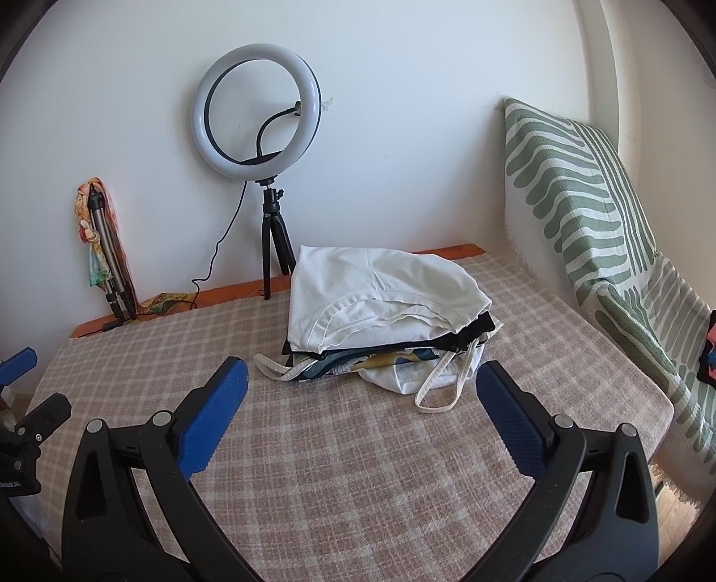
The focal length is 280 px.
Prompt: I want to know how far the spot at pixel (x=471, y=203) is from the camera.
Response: 657 mm

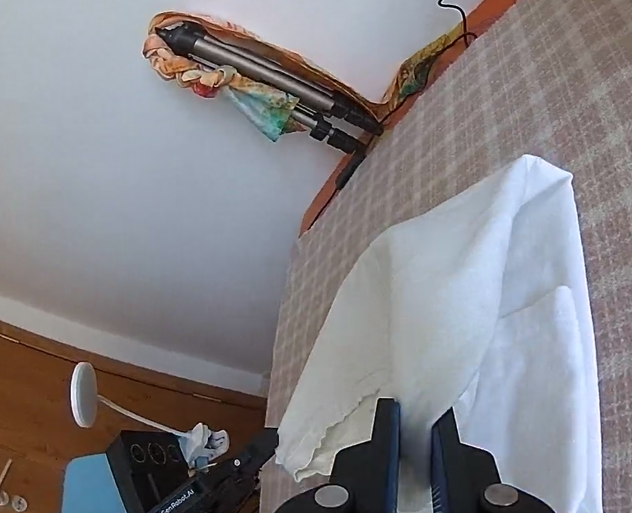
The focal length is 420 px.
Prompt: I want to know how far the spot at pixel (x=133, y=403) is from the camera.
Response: 1545 mm

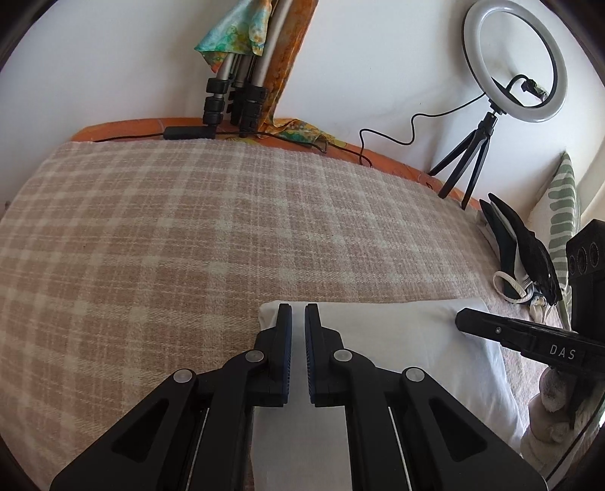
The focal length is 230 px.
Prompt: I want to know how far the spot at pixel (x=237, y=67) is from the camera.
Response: 212 mm

